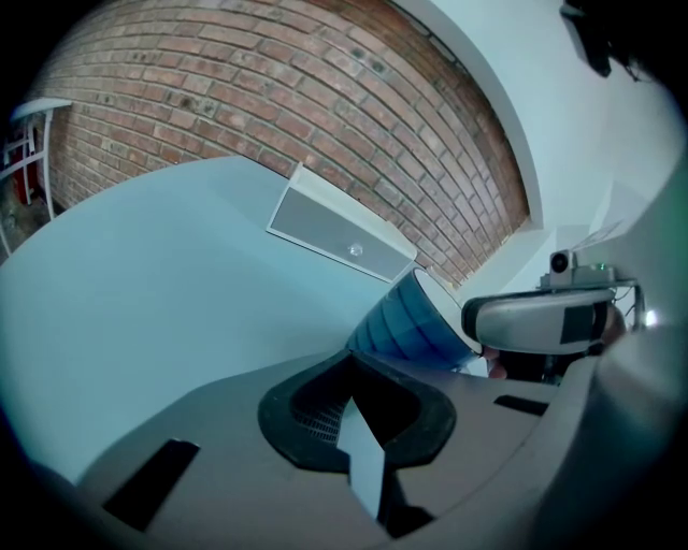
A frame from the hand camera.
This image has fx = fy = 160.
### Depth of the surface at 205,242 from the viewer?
123 mm

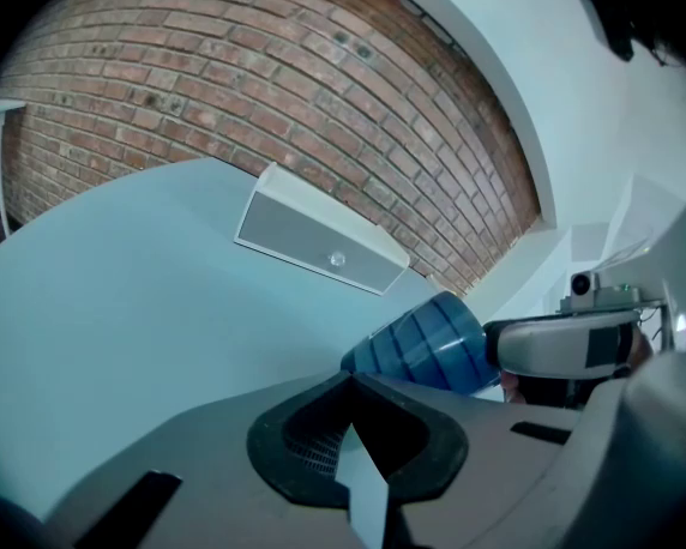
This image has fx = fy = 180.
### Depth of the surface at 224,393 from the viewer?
83 mm

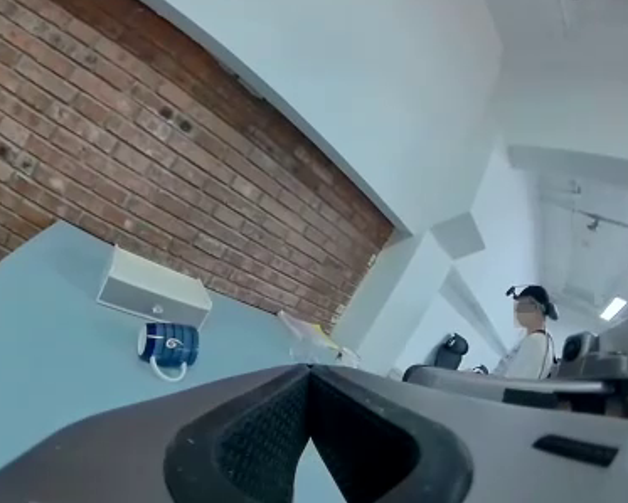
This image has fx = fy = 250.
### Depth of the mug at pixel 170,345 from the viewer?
370 mm

